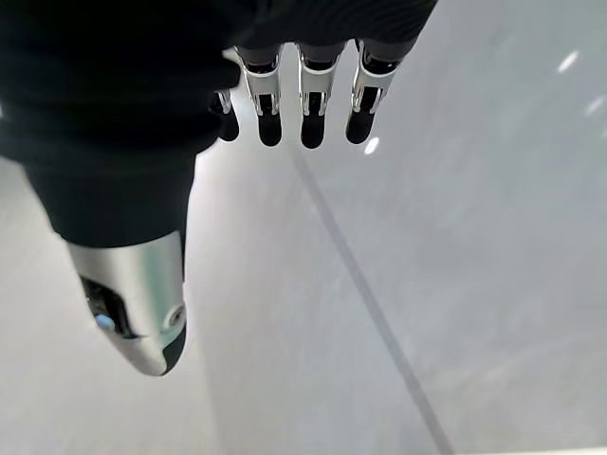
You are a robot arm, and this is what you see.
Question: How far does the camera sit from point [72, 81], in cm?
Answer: 4.4 centimetres.

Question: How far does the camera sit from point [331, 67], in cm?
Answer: 13.0 centimetres.

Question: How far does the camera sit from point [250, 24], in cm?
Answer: 6.5 centimetres.

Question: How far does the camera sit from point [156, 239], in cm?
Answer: 6.7 centimetres.

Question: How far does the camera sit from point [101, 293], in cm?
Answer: 6.9 centimetres.

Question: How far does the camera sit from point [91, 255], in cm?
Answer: 6.3 centimetres.

